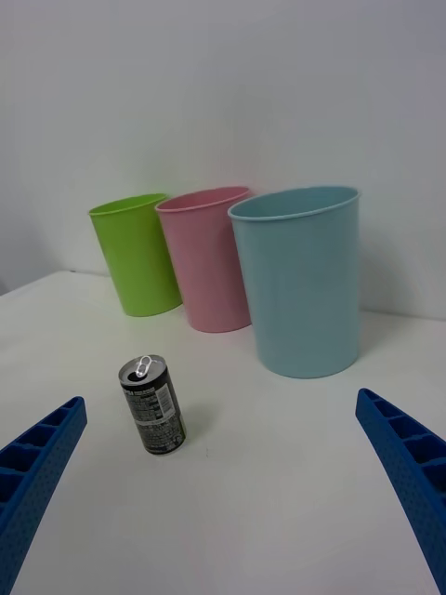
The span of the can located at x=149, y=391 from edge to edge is 5 cm.
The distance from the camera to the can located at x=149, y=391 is 38 cm.
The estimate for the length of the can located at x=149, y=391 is 11 cm.
